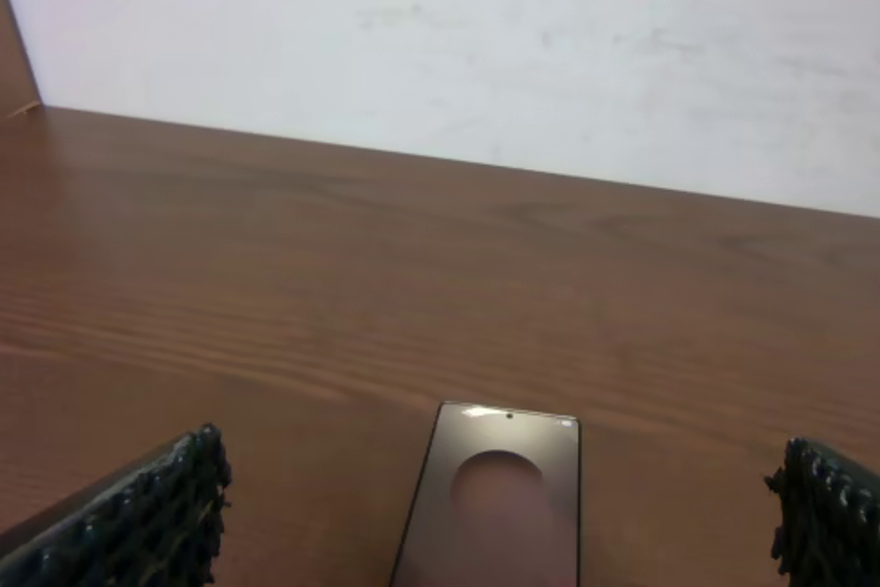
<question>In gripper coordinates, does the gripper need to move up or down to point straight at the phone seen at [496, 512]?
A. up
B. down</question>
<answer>B.</answer>
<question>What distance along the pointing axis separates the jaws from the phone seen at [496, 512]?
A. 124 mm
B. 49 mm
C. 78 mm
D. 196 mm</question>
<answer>A.</answer>
